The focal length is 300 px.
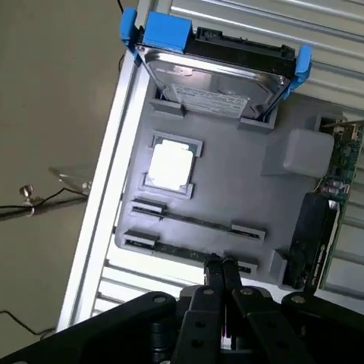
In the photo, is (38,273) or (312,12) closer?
(312,12)

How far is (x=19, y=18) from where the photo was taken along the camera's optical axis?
128.2 cm

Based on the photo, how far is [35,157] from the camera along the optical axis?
127.1 centimetres

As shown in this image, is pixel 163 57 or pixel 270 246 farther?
pixel 270 246

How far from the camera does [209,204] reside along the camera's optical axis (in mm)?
327

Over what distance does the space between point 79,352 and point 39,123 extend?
4.434 ft

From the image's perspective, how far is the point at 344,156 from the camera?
0.841ft

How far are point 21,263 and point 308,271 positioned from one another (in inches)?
51.38

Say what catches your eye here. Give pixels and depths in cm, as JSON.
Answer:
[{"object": "grey tray", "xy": [243, 174], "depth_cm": 32.3}, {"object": "hard drive", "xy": [216, 79], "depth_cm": 19.7}]

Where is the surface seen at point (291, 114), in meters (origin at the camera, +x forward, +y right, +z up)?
(0.320, 0.120, 0.073)

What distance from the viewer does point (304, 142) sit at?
185 mm

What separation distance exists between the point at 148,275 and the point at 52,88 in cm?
115.6

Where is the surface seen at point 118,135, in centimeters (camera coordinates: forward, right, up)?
(34.8, -7.2, 5.4)

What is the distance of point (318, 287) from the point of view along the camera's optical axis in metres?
0.252

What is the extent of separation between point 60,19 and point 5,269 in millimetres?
1067

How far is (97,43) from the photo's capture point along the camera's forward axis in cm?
124.4

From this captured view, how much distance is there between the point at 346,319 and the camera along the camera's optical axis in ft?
0.289

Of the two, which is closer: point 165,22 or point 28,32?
point 165,22
